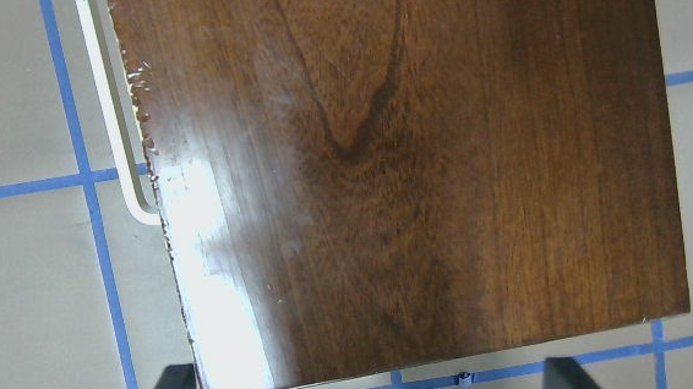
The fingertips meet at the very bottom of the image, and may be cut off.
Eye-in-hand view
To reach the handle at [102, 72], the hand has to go left.
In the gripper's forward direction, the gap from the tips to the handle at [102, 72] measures 0.186 meters.
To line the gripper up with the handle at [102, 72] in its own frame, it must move 0.094 meters up.
